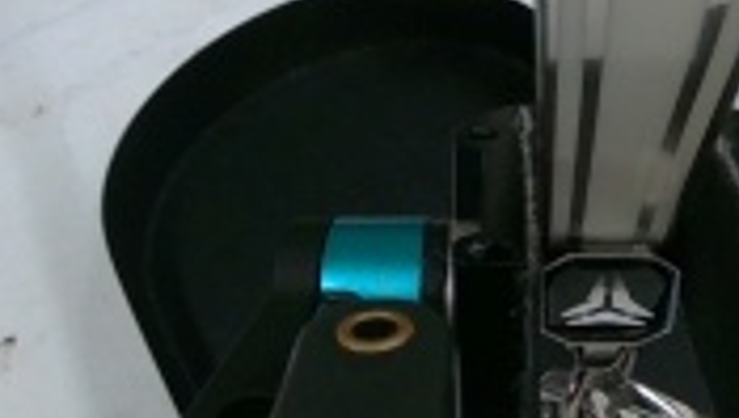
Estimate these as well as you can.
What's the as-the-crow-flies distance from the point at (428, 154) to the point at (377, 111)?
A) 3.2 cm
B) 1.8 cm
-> A
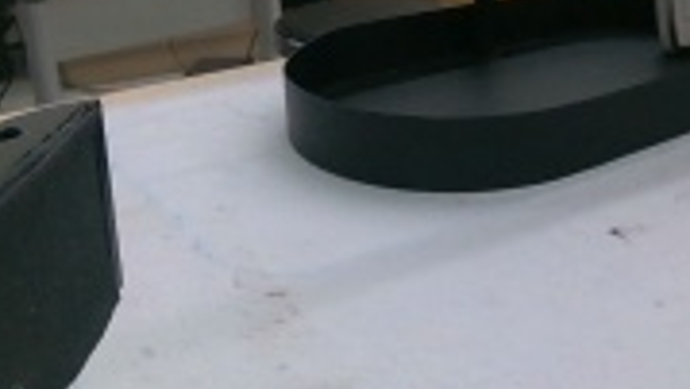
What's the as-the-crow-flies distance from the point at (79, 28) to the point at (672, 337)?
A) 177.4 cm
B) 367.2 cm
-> A
